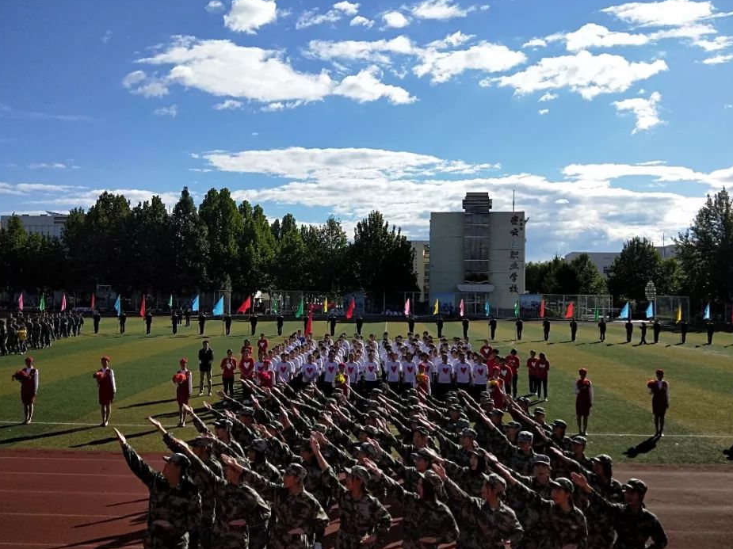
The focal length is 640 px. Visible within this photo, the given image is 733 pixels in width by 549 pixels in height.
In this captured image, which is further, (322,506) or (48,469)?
(48,469)

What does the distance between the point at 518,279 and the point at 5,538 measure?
74.1 m

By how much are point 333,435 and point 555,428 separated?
3460mm

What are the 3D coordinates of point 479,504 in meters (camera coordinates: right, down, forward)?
(1.26, 2.56, 7.19)

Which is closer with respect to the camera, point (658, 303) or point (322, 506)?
point (322, 506)

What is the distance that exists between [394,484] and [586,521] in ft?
7.08

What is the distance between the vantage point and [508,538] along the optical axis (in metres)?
6.81

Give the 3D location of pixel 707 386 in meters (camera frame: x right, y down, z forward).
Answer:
(12.76, 4.19, 24.12)

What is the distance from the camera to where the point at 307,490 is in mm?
8312

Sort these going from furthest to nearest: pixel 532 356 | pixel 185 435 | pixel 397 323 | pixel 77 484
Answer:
pixel 397 323, pixel 532 356, pixel 185 435, pixel 77 484

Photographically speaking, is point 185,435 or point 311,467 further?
point 185,435

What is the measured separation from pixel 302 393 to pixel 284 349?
7.66m

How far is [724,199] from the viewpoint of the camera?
226 feet

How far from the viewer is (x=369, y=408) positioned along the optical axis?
11146 millimetres

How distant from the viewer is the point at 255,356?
99.6 feet

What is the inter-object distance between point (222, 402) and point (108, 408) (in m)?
3.70

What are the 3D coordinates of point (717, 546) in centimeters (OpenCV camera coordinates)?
(529, 410, 974)

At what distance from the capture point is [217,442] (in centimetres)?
861

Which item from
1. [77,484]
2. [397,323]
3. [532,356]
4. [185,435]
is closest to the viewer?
[77,484]

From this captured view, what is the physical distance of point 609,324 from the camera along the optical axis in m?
60.1

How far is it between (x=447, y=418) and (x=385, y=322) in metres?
49.4

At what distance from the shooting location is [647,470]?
13696 mm

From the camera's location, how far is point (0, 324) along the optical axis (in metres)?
32.5
